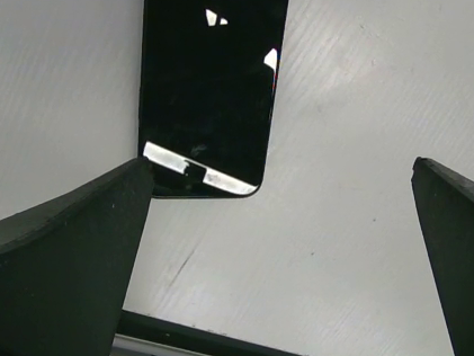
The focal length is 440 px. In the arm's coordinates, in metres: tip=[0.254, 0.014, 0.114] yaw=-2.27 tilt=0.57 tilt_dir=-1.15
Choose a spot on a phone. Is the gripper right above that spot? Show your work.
Phone: at (214, 104)
Where the gripper would land: (234, 84)
Error right in the image ≈ -0.011 m
Error up in the image ≈ -0.010 m
Image right, in the arm's axes = (cos(yaw), sin(yaw)) = (cos(-2.27), sin(-2.27)) = (-0.644, -0.765)
Image up, in the arm's axes = (-sin(yaw), cos(yaw)) = (0.765, -0.644)
Move = error right × image right + error up × image up = -0.011 × (-0.644, -0.765) + (-0.010) × (0.765, -0.644) = (-0.001, 0.015) m
Goal = tip + move = (0.254, 0.014) + (-0.001, 0.015) = (0.253, 0.029) m
Length of the move = √((-0.001)² + 0.015²) = 0.015 m
Lined up (within 0.02 m)? 0.015 < 0.02, so yes
